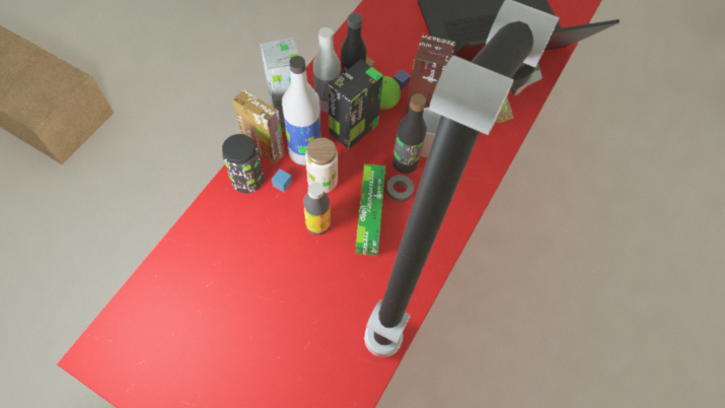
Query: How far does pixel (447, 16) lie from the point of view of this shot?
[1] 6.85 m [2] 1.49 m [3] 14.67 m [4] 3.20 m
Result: 2
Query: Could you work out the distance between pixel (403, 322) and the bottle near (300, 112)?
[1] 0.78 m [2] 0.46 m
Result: 2
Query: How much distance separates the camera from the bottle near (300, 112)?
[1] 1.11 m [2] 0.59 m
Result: 1
